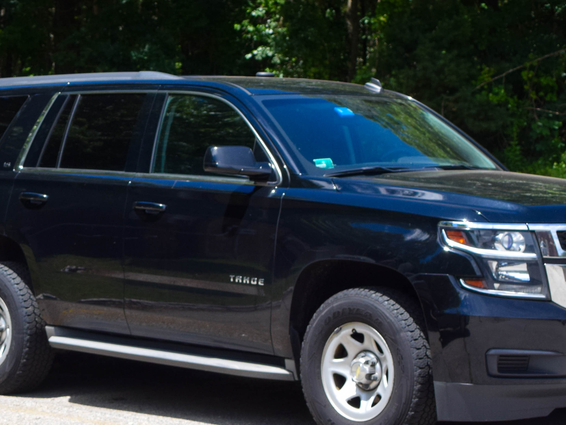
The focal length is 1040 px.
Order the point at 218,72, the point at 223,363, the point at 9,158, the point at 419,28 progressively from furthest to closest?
the point at 218,72, the point at 419,28, the point at 9,158, the point at 223,363

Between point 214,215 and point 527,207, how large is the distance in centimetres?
183

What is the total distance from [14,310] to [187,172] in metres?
1.64

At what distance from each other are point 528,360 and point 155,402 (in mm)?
2882

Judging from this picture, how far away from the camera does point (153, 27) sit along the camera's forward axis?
28.1 metres

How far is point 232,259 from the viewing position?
5786 millimetres

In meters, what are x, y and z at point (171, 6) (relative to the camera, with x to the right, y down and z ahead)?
(-3.03, -5.59, 28.31)

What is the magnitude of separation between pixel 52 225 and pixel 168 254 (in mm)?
1025

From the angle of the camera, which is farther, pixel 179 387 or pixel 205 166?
pixel 179 387

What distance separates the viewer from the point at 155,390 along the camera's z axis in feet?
24.0

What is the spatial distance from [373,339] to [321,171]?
1.02m

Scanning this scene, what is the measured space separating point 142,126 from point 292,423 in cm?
204

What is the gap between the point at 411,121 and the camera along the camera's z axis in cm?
665

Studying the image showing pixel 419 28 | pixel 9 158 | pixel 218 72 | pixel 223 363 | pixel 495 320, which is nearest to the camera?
pixel 495 320

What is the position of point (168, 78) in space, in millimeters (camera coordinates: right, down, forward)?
(-715, -837, 6508)

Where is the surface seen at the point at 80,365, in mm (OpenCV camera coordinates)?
(-1594, 1201, 8179)

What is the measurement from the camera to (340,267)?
5.55 meters

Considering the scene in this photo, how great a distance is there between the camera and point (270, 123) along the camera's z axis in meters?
5.90

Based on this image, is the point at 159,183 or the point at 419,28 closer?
the point at 159,183

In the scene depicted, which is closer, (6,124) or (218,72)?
(6,124)

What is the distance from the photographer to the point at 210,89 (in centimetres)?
627

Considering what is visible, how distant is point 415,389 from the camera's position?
16.5ft

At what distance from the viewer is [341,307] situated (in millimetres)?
5292
